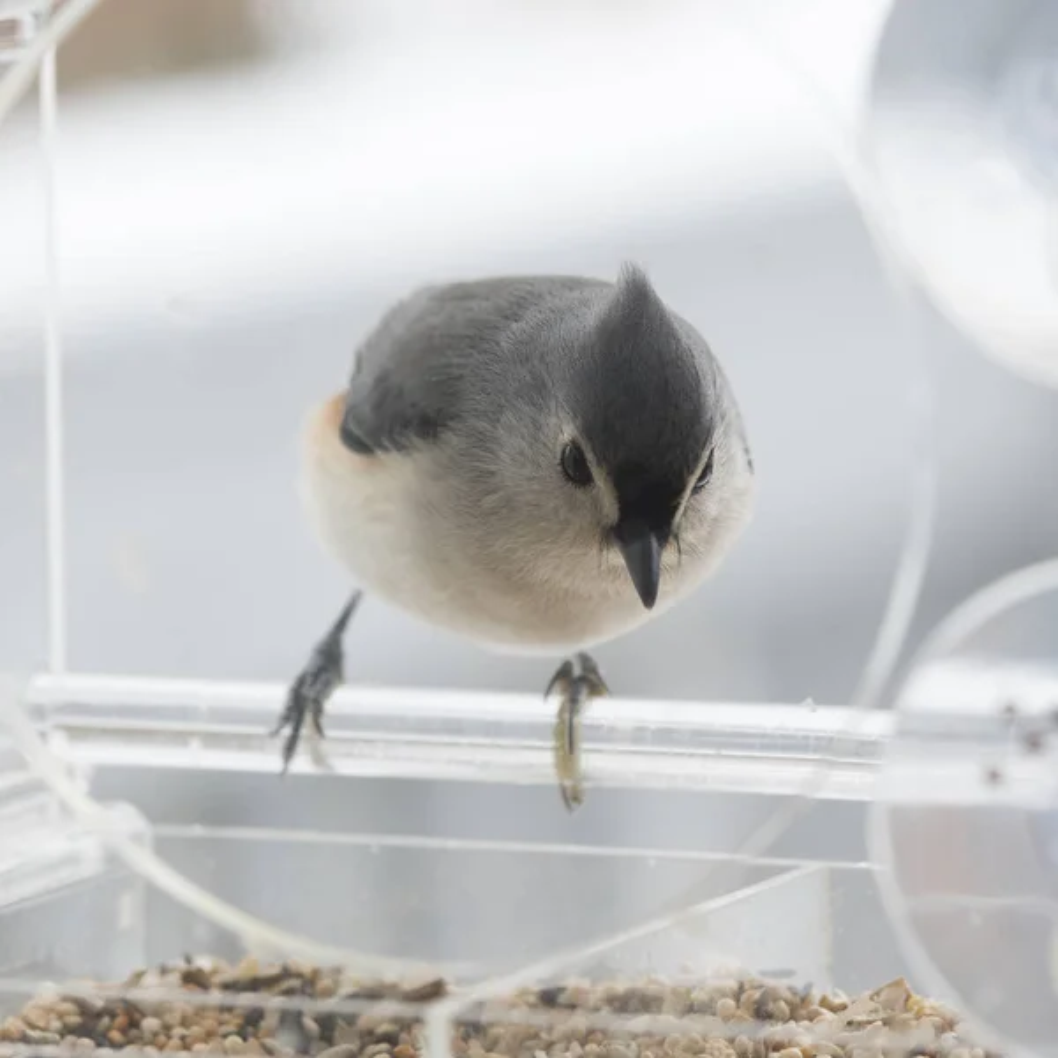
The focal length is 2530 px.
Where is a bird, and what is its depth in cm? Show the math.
Location: (522, 475)
Edges: (279, 718), (713, 353)
Size in pixels = sqrt((713 - 279)**2 + (718 - 353)**2) = 567 px
Actual size ~ 8.3 cm
Depth = focal length * actual size / size in pixels = 2530 * 8.3 / 567 = 37.0 cm
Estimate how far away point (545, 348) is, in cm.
37.3
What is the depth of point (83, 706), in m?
0.39
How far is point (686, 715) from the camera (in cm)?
36.5
